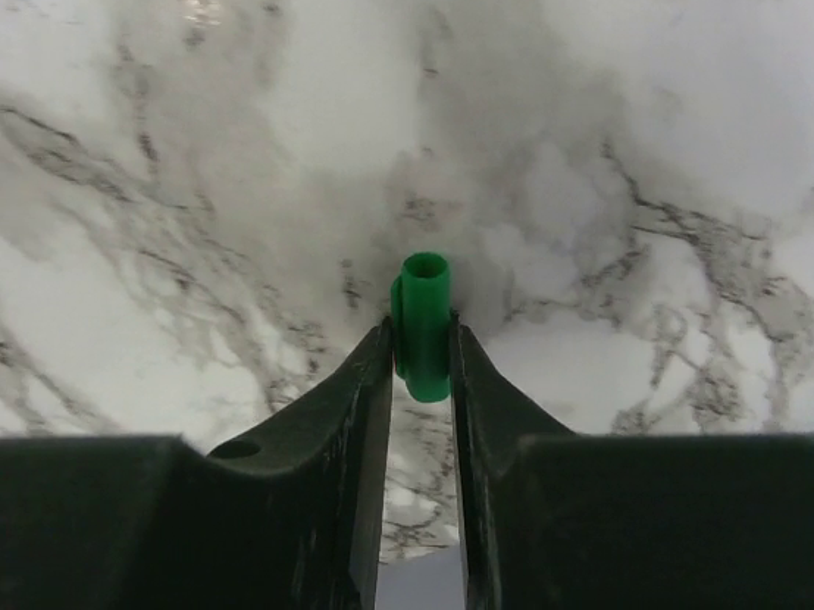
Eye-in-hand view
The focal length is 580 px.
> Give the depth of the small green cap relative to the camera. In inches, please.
About 5.3 in
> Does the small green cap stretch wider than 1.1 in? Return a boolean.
False
